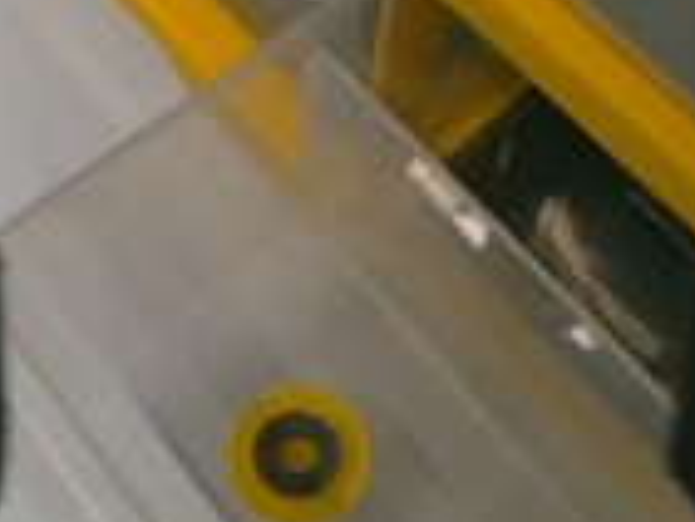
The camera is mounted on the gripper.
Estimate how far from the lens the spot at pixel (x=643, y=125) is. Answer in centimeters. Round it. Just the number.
16
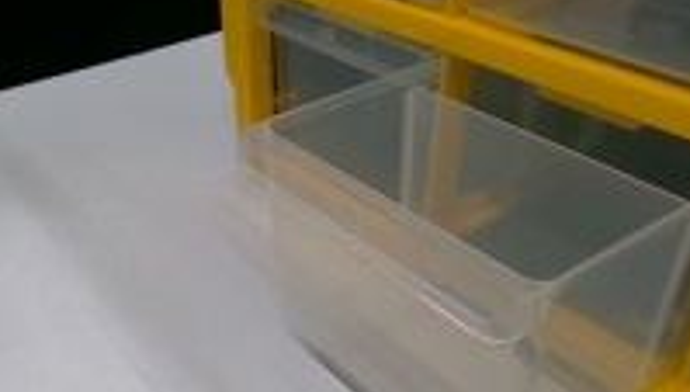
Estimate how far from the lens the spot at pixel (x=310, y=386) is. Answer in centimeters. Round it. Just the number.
29
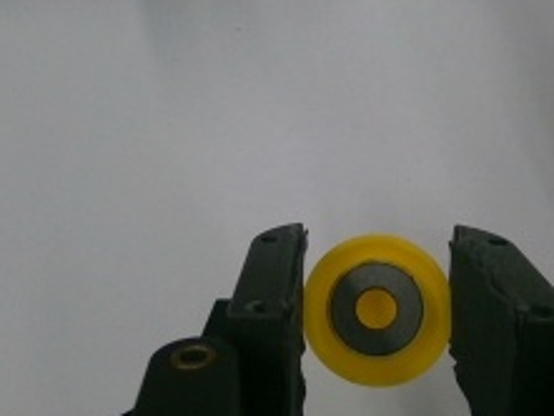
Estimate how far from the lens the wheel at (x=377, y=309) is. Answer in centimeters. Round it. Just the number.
8
